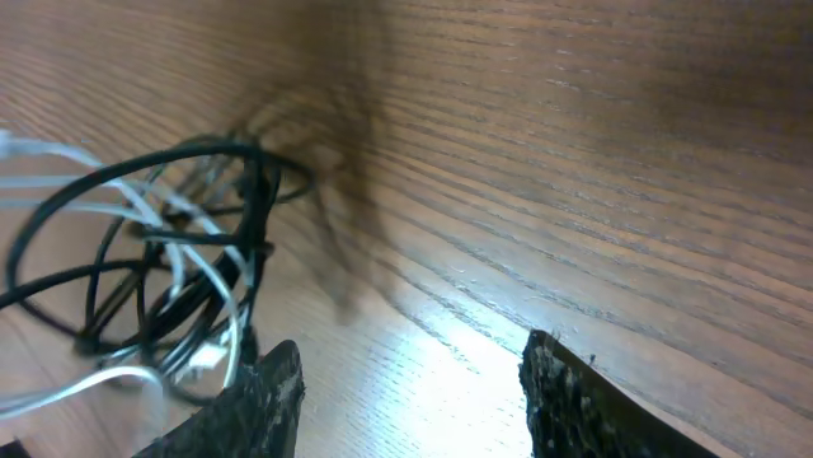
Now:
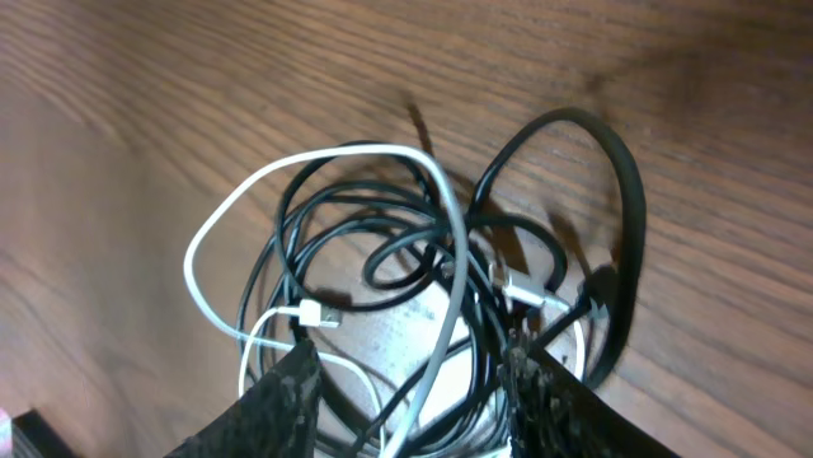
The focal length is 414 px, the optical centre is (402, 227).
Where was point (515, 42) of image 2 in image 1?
[394, 62]
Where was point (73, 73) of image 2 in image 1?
[69, 116]
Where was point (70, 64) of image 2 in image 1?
[68, 109]
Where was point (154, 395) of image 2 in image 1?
[122, 409]
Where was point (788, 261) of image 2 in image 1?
[608, 222]
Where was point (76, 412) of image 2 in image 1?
[53, 438]
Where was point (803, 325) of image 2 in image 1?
[626, 277]
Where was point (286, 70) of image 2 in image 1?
[231, 100]
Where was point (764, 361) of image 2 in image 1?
[603, 314]
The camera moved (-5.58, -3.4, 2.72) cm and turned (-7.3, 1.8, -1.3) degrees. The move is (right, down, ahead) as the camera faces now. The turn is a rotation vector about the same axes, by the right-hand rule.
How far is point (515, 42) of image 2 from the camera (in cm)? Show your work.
Same point in image 1: (394, 62)
Lens distortion: small
Corrected for the turn = (394, 62) rotated by (7.3, -1.8, 1.3) degrees = (385, -3)
Shift in x = 385 - 515 = -130 px
Pixels from centre = 385 - 402 = -17 px
Depth = (focal length * move right - pixels from centre * move ahead) / shift = (414 * (-5.58) - (-17) * 2.72) / (-130) = (-2310.12 - (-46.24)) / (-130) = -2263.88 / (-130) = 17.4 cm
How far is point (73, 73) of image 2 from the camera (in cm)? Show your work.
Same point in image 1: (69, 116)
Lens distortion: small
Corrected for the turn = (69, 116) rotated by (7.3, -1.8, 1.3) degrees = (34, 45)
Shift in x = 34 - 73 = -39 px
Pixels from centre = 34 - 402 = -368 px
Depth = (focal length * move right - pixels from centre * move ahead) / shift = (414 * (-5.58) - (-368) * 2.72) / (-39) = (-2310.12 - (-1000.96)) / (-39) = -1309.16 / (-39) = 33.6 cm
